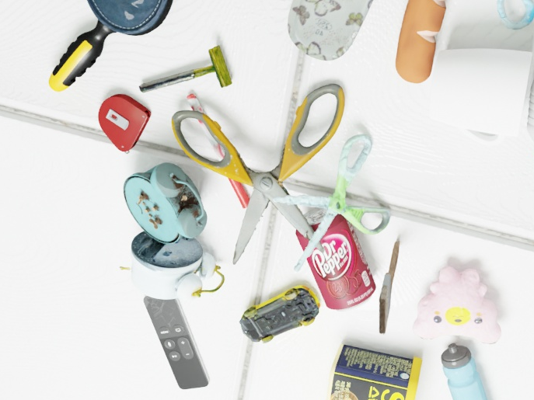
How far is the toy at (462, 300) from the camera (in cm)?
82.3
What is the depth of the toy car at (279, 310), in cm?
87.9
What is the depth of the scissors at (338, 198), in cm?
75.5
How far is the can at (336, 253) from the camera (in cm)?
81.4
